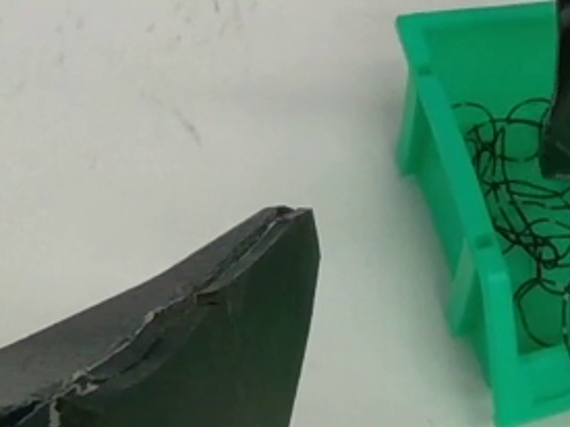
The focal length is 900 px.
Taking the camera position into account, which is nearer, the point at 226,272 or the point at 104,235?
the point at 226,272

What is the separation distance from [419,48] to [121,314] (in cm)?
31.7

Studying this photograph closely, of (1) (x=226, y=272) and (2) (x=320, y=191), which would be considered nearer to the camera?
(1) (x=226, y=272)

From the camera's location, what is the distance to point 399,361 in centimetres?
40.5

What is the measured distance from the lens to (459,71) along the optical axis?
1.422 ft

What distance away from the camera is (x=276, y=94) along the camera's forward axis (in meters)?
0.490

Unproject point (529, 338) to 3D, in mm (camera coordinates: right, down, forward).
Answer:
(109, 57, 401)

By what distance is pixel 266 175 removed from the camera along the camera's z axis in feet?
1.513

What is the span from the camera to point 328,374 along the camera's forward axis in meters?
0.403

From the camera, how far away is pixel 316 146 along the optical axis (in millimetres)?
471

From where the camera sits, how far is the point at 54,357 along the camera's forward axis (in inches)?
3.65

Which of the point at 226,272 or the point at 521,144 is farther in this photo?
the point at 521,144

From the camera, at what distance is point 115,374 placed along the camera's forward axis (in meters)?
0.087

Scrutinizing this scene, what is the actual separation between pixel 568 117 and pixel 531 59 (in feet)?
0.404

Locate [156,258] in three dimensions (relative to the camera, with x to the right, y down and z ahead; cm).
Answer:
(-5.5, 1.9, 43.7)

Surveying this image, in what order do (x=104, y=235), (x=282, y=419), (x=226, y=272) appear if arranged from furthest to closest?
(x=104, y=235), (x=282, y=419), (x=226, y=272)

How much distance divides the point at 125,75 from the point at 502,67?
197mm

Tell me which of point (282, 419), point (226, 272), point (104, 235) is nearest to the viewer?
point (226, 272)

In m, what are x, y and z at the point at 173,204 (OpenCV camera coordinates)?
(-0.050, -0.005, 0.453)

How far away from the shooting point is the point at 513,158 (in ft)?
1.501

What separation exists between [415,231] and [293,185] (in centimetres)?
6.5

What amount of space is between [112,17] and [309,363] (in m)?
0.231

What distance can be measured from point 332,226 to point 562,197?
11.7cm
